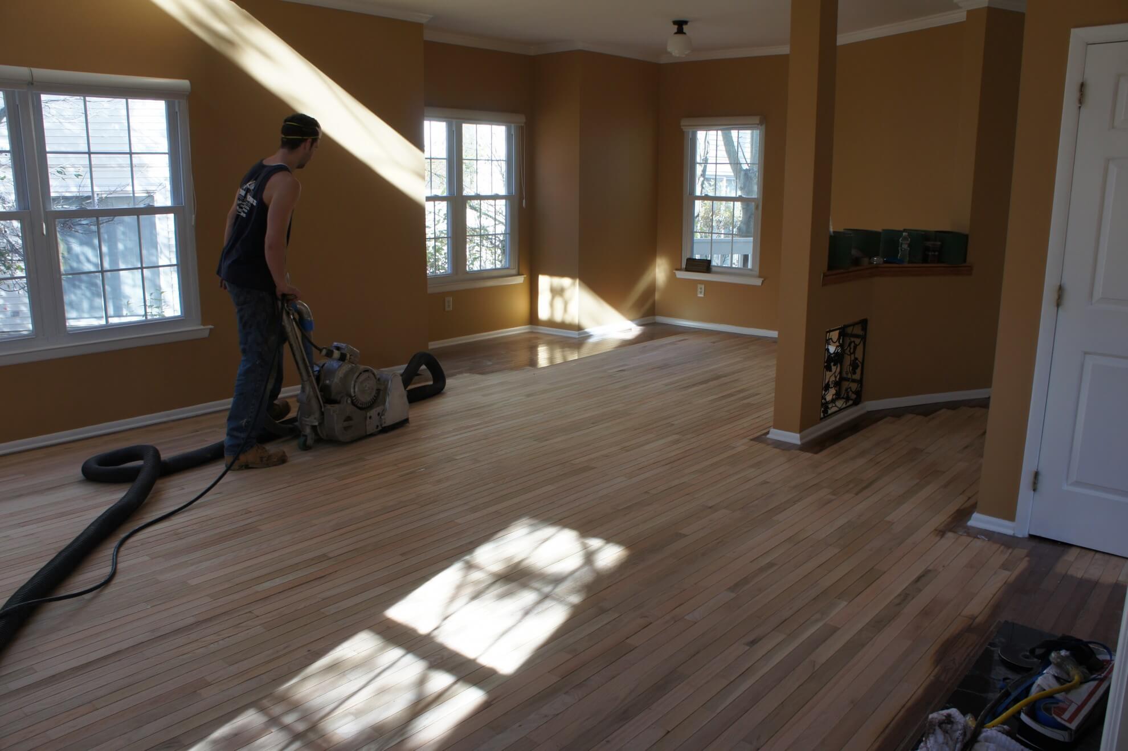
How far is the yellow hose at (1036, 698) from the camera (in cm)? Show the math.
Opposite edges: (985, 724), (1082, 677)
Actual size ≈ 29.3 cm
Apparent size = sqrt((1082 - 985)^2 + (724 - 677)^2) = 108 px
Focal length ≈ 880 px
Depth = focal length * actual size / apparent size = 880 * 29.3 / 108 = 238.7 cm
